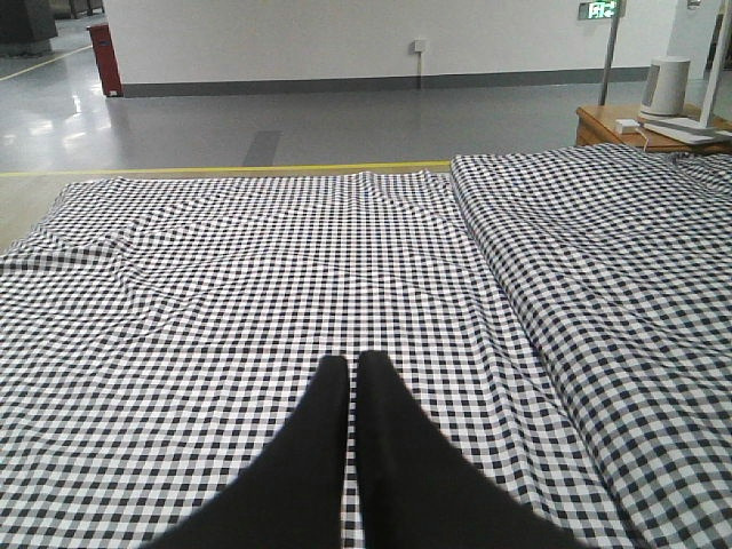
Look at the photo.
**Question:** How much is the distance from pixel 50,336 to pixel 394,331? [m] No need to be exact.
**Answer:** It comes to 0.55 meters.

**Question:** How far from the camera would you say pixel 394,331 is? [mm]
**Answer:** Pixel 394,331 sits about 899 millimeters away.

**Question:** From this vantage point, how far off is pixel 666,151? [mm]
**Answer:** The camera is 1637 millimeters from pixel 666,151.

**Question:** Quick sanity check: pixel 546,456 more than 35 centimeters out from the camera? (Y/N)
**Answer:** Y

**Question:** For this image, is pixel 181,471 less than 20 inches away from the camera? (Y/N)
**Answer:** N

